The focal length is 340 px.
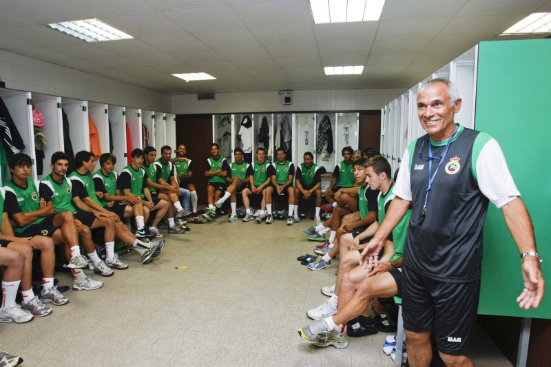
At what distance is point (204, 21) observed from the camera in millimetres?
3234

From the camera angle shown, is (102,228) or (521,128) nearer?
(521,128)

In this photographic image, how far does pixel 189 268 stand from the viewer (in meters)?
3.51

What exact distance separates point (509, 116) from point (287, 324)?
6.02 ft

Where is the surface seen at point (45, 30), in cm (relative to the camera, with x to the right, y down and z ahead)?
(-233, -155, 347)

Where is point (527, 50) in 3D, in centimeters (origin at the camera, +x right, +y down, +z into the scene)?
(122, -64, 165)

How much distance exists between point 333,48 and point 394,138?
1320 millimetres

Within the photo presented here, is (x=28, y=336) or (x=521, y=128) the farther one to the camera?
(x=28, y=336)

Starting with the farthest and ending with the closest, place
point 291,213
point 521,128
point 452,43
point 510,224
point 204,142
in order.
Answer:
point 204,142, point 291,213, point 452,43, point 521,128, point 510,224

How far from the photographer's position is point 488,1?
2762 mm

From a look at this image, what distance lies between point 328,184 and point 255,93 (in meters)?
2.50

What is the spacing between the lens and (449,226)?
129cm

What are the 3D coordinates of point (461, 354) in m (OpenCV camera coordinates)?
(0.73, 0.67, 1.35)

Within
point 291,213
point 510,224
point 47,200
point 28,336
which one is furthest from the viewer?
point 291,213

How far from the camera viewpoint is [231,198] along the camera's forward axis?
596 centimetres

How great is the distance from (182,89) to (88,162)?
3819 millimetres

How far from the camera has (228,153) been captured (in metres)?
7.35

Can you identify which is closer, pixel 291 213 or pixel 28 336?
pixel 28 336

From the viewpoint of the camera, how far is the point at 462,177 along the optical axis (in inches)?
49.9

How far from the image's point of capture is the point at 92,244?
3.36m

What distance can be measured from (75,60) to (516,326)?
5.57 m

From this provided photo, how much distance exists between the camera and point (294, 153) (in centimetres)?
699

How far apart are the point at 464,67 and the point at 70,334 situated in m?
2.99
